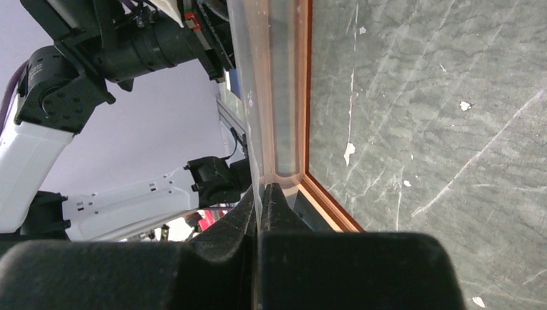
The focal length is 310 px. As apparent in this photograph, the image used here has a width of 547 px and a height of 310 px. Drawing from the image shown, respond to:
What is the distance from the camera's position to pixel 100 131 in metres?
0.730

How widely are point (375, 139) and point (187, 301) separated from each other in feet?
0.946

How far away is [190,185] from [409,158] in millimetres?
377

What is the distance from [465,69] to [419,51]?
0.128 ft

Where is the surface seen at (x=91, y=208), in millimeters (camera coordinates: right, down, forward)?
(-277, 81, 477)

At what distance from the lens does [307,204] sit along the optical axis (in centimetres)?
48.9

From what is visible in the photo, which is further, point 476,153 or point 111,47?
point 111,47

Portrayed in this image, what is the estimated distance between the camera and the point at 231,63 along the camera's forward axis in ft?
1.131

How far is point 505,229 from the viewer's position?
0.207 m

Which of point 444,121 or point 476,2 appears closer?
point 476,2

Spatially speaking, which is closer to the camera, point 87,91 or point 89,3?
point 89,3

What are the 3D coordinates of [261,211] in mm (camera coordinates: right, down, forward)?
(-4, 18, 101)

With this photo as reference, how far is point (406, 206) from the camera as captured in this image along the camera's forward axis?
291 mm

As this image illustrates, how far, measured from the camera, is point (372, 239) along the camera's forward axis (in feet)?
0.111

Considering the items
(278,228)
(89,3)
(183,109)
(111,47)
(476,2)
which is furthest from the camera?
(183,109)

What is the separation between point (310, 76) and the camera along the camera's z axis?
37.3cm

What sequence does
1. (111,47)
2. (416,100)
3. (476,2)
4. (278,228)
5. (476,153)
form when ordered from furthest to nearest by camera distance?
1. (111,47)
2. (416,100)
3. (476,153)
4. (476,2)
5. (278,228)

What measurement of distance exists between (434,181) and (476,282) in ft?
0.278

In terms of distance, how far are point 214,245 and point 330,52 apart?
289 mm

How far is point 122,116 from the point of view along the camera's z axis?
736 millimetres

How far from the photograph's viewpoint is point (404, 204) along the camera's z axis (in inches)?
11.46

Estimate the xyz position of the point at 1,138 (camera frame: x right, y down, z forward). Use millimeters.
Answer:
(-299, -18, 344)

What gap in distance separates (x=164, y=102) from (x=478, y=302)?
0.720 meters
